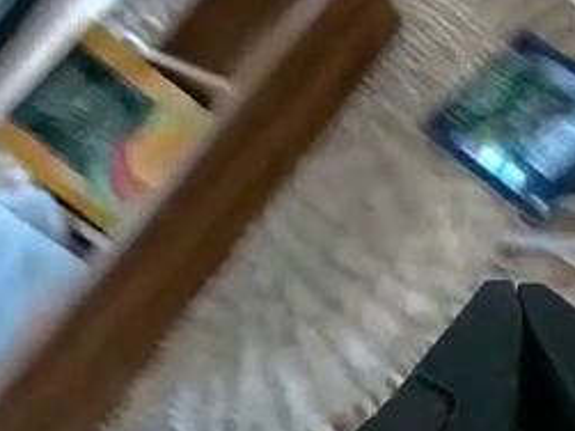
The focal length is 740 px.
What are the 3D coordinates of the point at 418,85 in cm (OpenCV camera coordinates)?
(5.9, -5.8, 32.8)

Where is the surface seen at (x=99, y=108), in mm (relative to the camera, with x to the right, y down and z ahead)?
(-75, -44, 329)

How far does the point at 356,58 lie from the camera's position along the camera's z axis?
323 millimetres

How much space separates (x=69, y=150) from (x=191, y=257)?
6.6 cm

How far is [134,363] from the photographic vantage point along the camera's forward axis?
0.32 meters

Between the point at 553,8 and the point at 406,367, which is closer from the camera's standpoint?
the point at 406,367

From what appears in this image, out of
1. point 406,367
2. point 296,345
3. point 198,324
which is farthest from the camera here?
point 198,324

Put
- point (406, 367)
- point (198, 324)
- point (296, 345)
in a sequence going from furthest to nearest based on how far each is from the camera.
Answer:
point (198, 324) > point (296, 345) > point (406, 367)

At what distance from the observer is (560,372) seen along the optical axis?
7.4 centimetres

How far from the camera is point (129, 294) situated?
0.31 meters

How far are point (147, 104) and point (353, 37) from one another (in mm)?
91

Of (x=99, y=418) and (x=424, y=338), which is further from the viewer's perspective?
(x=99, y=418)

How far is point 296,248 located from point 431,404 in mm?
247

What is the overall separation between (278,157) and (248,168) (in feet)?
0.05

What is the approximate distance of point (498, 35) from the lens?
32.1 centimetres

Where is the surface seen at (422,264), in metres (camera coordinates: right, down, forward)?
(0.051, 0.019, 0.279)

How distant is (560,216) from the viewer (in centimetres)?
26.0

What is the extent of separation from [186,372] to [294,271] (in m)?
0.06

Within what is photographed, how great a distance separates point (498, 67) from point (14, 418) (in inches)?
9.15

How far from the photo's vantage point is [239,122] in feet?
0.99

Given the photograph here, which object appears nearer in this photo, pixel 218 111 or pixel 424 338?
pixel 424 338

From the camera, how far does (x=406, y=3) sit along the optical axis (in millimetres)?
360

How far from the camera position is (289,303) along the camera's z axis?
0.989 ft
